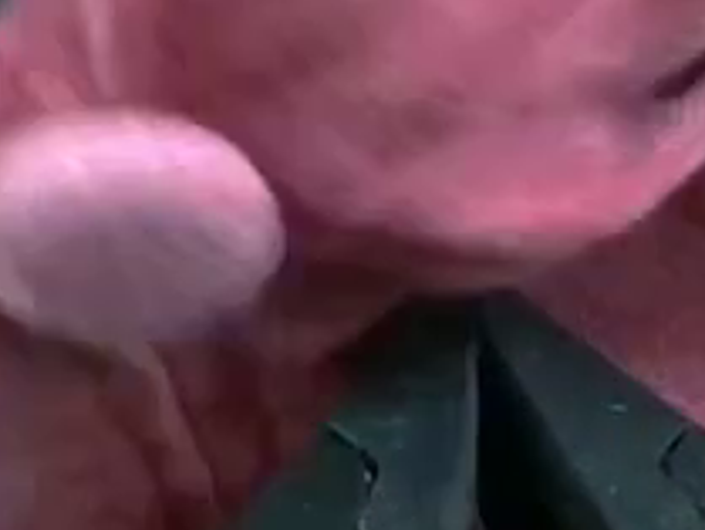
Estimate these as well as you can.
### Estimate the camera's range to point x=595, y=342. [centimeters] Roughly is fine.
10 cm

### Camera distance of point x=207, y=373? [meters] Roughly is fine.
0.10 m

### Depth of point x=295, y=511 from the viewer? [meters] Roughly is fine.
0.06 m

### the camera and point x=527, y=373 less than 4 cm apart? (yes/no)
no

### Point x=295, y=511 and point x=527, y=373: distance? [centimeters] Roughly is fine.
3 cm

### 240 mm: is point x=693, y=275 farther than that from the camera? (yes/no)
no

